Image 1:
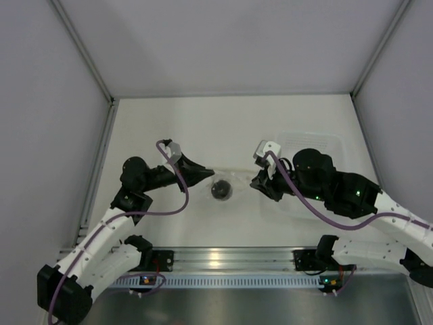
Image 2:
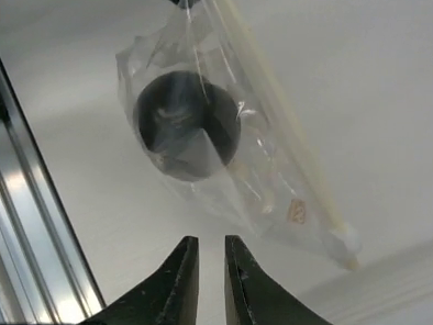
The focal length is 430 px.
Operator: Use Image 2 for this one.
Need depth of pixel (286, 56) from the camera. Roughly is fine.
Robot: Around 20 inches.
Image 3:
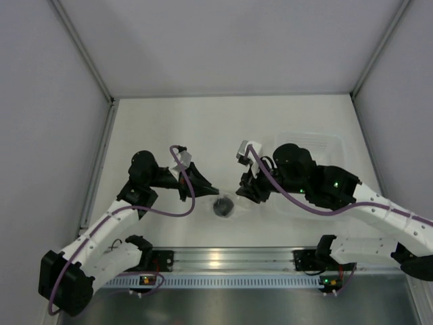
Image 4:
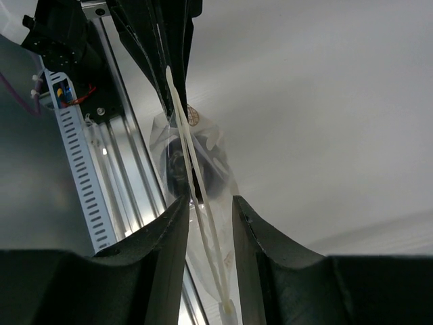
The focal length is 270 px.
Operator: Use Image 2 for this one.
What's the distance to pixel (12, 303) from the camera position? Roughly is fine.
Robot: About 16 inches.
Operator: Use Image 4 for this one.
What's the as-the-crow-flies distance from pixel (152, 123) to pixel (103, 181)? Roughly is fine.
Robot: Somewhere around 5 inches.
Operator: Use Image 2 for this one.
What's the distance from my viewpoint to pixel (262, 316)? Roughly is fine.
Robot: I'd estimate 3 inches.
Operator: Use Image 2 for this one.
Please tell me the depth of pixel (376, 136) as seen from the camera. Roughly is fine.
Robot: About 19 inches.
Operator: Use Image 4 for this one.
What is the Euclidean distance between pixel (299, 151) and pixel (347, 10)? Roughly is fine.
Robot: Roughly 11 inches.
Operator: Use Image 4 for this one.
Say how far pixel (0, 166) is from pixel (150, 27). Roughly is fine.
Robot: They're about 19 inches apart.
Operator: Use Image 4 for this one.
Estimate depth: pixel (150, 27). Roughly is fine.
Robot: Roughly 5 inches.
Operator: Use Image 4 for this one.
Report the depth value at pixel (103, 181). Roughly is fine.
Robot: That's 17 inches.
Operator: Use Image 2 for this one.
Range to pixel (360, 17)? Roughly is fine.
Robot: Pixel (360, 17) sits about 20 inches away.
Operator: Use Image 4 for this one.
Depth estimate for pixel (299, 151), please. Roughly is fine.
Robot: The camera is 17 inches from pixel (299, 151).
